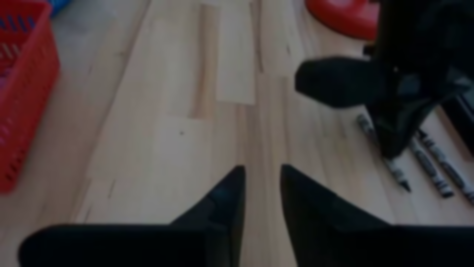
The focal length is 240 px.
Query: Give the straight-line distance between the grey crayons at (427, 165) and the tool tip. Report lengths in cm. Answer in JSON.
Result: {"answer_cm": 22.6}
